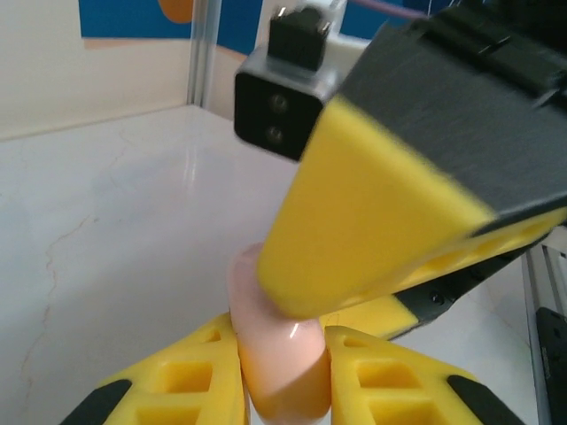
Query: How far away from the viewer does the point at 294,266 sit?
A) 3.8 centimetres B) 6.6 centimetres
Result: B
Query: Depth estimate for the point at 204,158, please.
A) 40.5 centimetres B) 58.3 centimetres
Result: B
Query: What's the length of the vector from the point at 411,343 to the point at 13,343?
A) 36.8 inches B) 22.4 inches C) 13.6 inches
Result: C
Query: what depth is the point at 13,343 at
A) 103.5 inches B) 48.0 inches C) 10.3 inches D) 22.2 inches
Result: C
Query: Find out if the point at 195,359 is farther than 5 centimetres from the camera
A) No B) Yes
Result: B
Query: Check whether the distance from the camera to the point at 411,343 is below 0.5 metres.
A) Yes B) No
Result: A
